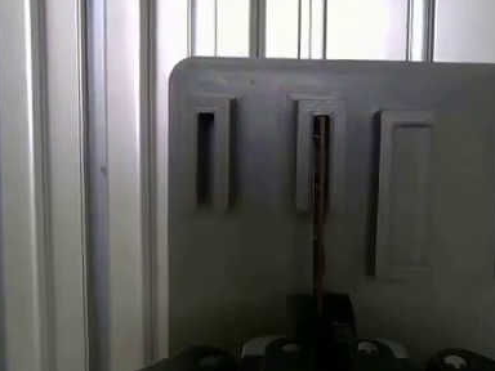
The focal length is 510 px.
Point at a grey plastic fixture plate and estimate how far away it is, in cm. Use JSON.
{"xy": [480, 236], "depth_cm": 18.2}
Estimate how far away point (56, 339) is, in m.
0.19
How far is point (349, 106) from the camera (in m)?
0.18
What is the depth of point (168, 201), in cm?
18.1
